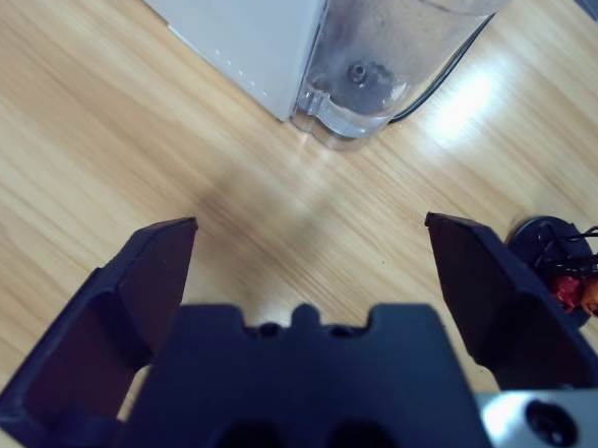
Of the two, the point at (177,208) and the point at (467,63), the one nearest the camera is the point at (177,208).
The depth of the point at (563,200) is 30.6 centimeters.
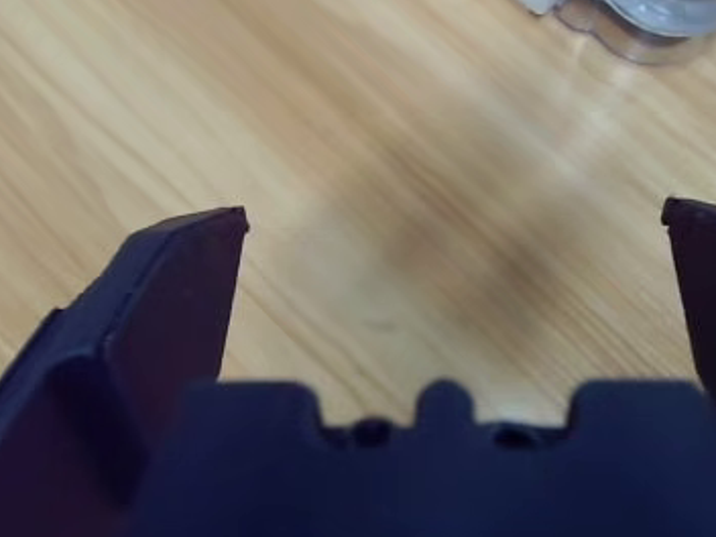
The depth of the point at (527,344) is 24.5 centimeters.
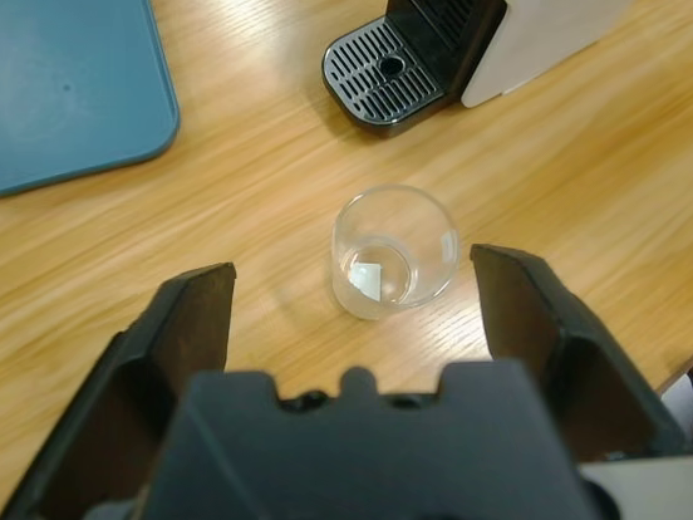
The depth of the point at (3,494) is 22.2 centimeters.
